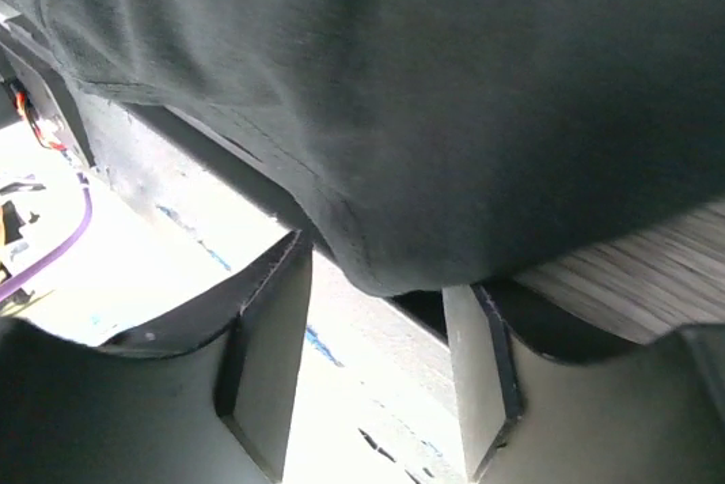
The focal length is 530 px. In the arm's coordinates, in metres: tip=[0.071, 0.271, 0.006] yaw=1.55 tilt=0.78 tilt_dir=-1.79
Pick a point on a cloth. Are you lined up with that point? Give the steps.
Cloth: pixel (496, 64)
Spot straight below the gripper: (375, 244)
Gap right in the picture ~ 0.037 m
Gap up in the picture ~ 0.077 m
Picture right, in the arm's axes = (cos(yaw), sin(yaw)) = (cos(1.55), sin(1.55)) = (0.021, 1.000)
Picture up, in the arm's axes = (-sin(yaw), cos(yaw)) = (-1.000, 0.021)
Move = gap right * picture right + gap up * picture up = 0.037 * (0.021, 1.000) + 0.077 * (-1.000, 0.021) = (-0.076, 0.039) m
Goal = tip + move = (0.071, 0.271) + (-0.076, 0.039) = (-0.005, 0.310) m
Distance to move = sqrt((-0.076)**2 + 0.039**2) = 0.085 m
Lined up (within 0.02 m)? 0.085 >= 0.02, so no
